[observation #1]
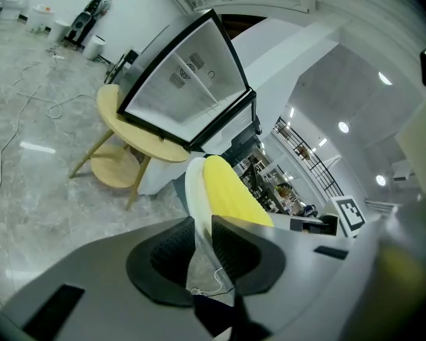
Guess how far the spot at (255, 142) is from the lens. around 83.4 inches
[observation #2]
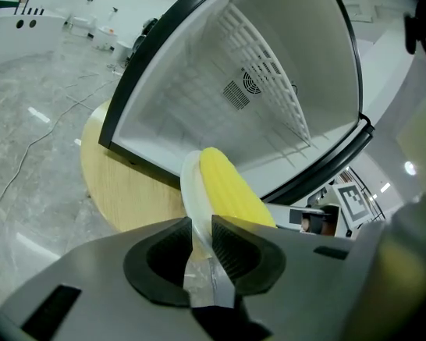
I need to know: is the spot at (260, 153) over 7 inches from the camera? yep
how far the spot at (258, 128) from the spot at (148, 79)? around 15.4 inches
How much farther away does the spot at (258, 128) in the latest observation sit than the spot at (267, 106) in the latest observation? around 2.2 inches
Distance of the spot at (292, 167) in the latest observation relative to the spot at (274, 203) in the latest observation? around 4.5 inches
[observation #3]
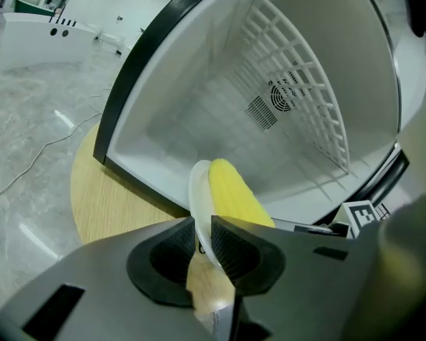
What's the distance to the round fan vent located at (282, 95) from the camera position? around 9.3 inches
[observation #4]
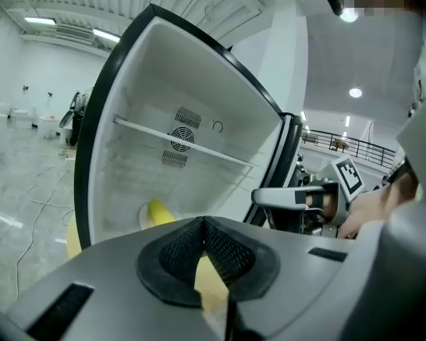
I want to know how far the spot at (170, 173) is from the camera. around 15.6 inches
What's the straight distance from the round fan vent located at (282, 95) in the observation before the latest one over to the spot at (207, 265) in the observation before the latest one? around 15.7 inches
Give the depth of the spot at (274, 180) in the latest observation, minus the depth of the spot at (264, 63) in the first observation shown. -11.5 inches
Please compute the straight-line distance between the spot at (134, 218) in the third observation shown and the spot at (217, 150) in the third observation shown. around 10.7 inches
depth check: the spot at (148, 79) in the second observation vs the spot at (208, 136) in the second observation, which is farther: the spot at (208, 136) in the second observation
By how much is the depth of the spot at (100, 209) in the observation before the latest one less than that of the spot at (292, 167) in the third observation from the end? 7.4 inches
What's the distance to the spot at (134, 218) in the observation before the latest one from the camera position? around 5.7 inches
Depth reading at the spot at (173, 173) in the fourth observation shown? around 15.9 inches
